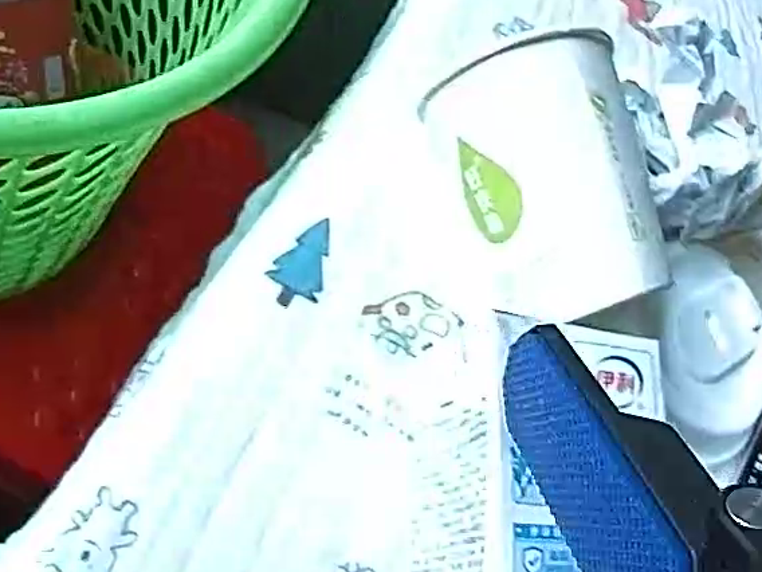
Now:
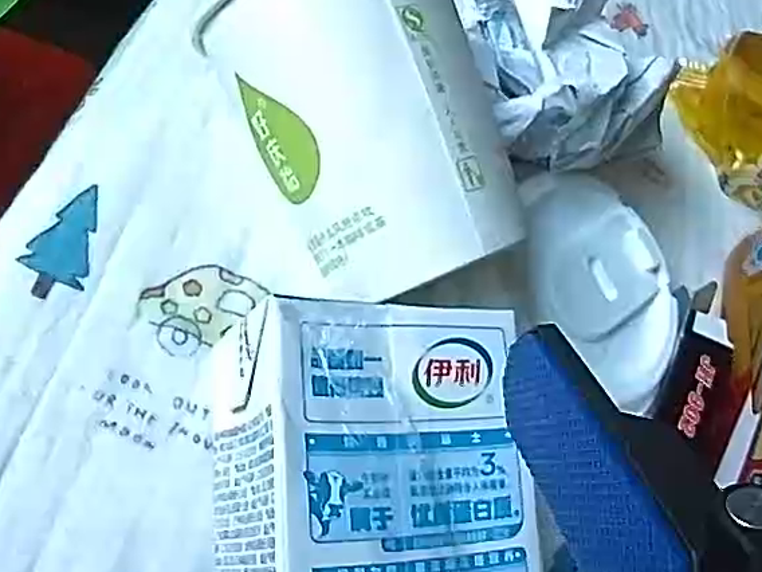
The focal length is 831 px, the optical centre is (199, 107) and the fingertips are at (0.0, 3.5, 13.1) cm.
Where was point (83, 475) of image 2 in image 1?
[312, 454]
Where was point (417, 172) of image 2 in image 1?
[598, 223]
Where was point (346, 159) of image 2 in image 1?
[542, 210]
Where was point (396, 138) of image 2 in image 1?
[584, 196]
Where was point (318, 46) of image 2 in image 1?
[528, 119]
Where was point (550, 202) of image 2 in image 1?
[680, 263]
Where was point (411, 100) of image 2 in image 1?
[597, 165]
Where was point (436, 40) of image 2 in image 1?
[614, 121]
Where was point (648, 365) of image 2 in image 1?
[749, 404]
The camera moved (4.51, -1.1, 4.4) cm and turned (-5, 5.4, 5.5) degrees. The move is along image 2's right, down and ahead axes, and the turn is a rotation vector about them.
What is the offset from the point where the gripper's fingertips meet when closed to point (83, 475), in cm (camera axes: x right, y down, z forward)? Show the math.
In image 1: (312, 454)
Lens distortion: too large to triangulate
Depth by eye ≈ 17.6 cm
Right of the camera ≈ -2.7 cm
Down from the camera ≈ 8.5 cm
Offset = (right, down, depth) − fingertips = (-2.7, 8.5, 17.6) − (0.0, 3.5, 13.1) = (-2.7, 5.0, 4.5) cm
Would the fingertips close on that exact spot? no
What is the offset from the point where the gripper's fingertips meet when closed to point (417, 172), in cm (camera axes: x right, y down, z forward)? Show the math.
In image 1: (598, 223)
Lens distortion: too large to triangulate
Depth by eye ≈ 18.3 cm
Right of the camera = (x − centre x) × depth / focal length = (417 − 199) × 18.3 / 831 = 4.8 cm
Down from the camera = (y − centre y) × depth / focal length = (172 − 107) × 18.3 / 831 = 1.4 cm
Offset = (right, down, depth) − fingertips = (4.8, 1.4, 18.3) − (0.0, 3.5, 13.1) = (4.8, -2.1, 5.2) cm
Would the fingertips close on that exact spot? no
